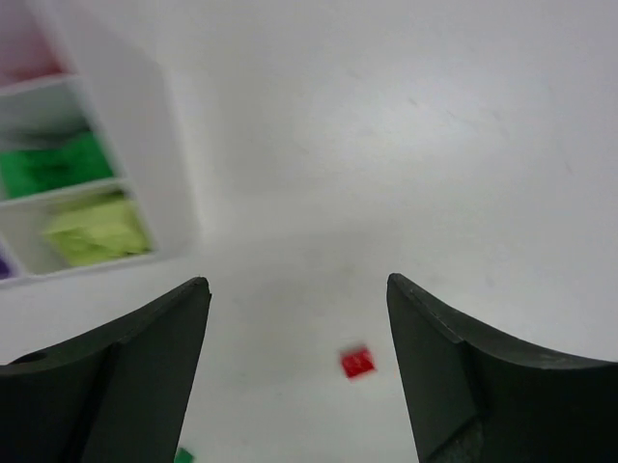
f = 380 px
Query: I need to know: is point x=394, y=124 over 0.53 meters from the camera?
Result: No
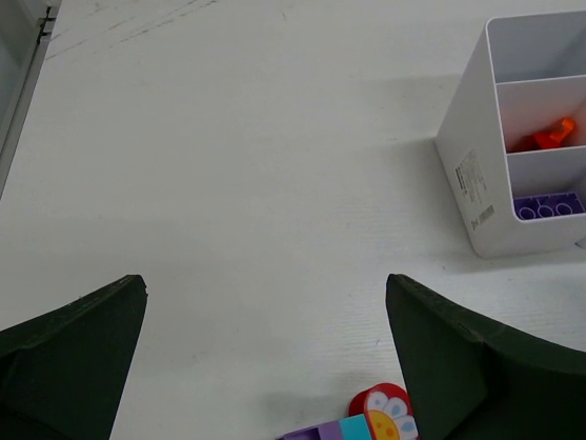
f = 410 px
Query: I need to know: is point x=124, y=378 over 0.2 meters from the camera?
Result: No
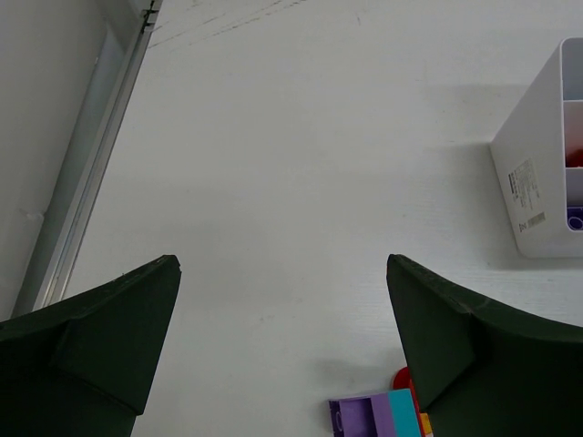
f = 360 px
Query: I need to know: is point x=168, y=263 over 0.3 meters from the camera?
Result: No
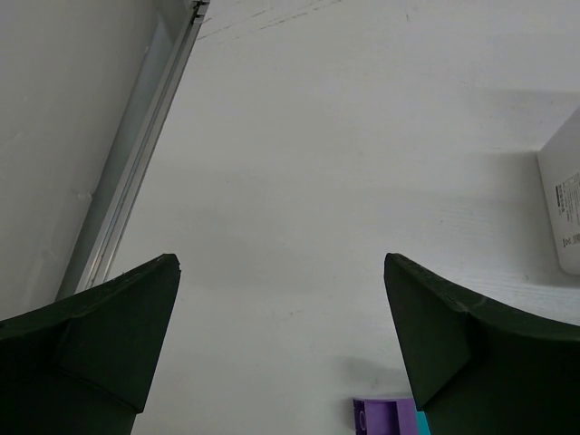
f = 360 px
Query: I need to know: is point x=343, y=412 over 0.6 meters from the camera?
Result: No
